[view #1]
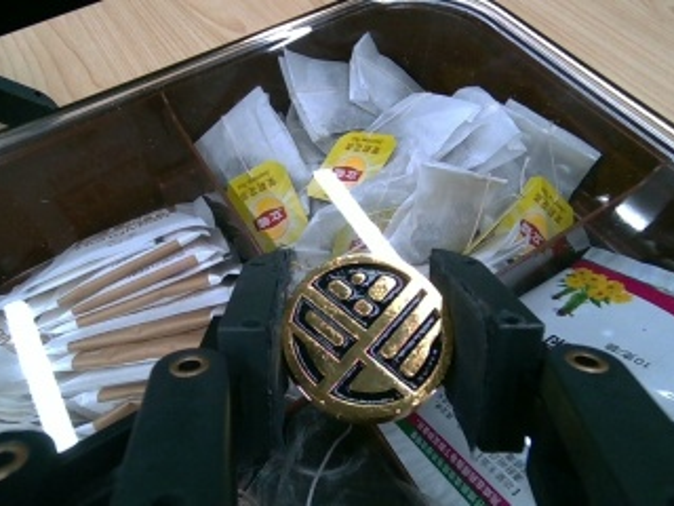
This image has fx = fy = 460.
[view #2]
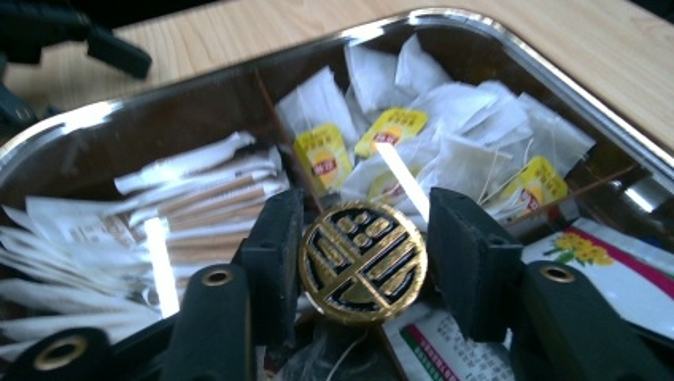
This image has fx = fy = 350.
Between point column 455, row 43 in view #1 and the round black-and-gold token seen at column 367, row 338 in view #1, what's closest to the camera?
round black-and-gold token seen at column 367, row 338 in view #1
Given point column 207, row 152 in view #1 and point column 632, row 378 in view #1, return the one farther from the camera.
point column 207, row 152 in view #1
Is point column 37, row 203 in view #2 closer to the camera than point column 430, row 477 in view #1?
No
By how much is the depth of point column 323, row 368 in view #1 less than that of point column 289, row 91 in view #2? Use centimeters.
10.9
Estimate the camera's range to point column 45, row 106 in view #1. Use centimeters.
22.7
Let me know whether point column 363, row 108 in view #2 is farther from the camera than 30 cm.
No
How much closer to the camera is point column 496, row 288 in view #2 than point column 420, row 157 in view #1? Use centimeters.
8.6
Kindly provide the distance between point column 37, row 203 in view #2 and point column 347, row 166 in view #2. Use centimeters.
14.2
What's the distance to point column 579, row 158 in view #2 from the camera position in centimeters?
15.5
